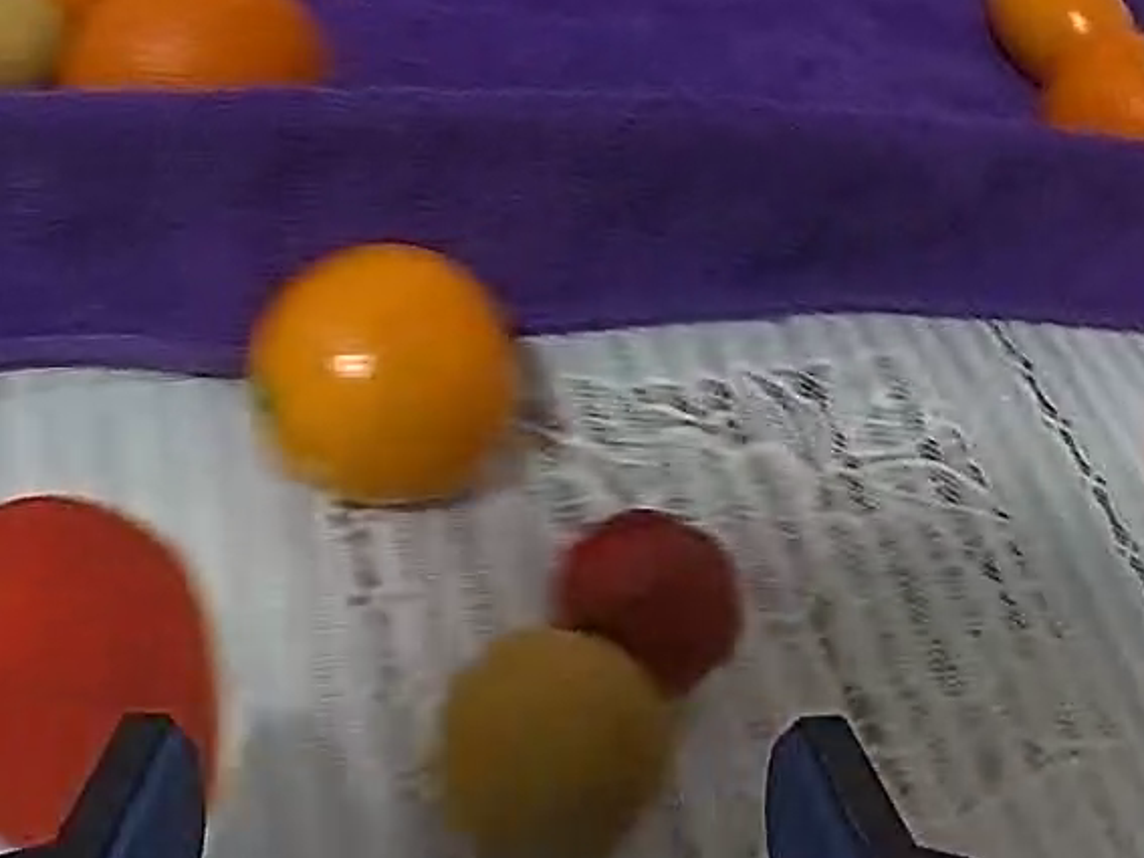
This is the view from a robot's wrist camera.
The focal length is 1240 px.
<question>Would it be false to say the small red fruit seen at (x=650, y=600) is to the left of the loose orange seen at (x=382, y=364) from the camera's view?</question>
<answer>Yes.</answer>
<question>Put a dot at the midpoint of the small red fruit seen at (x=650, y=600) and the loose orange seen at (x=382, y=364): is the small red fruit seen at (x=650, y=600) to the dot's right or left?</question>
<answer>Right.</answer>
